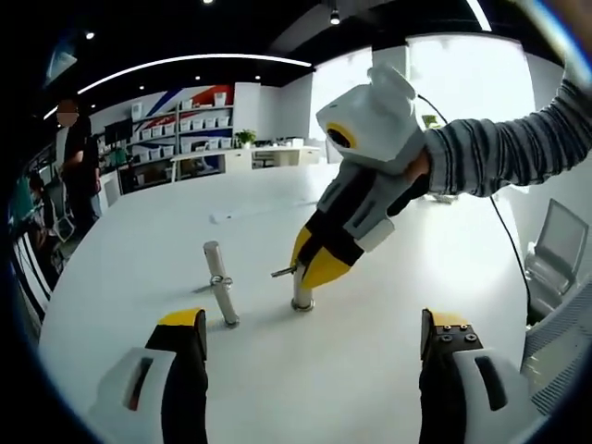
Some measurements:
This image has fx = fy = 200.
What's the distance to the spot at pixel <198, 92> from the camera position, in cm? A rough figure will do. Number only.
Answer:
381
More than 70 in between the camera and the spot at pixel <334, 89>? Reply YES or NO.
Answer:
YES.
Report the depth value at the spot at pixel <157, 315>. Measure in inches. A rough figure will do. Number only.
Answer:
7
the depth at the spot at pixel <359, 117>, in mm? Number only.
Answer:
116
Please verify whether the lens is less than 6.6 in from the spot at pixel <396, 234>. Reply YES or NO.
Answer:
NO.
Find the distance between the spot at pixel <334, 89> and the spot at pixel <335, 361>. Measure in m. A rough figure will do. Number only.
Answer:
4.35
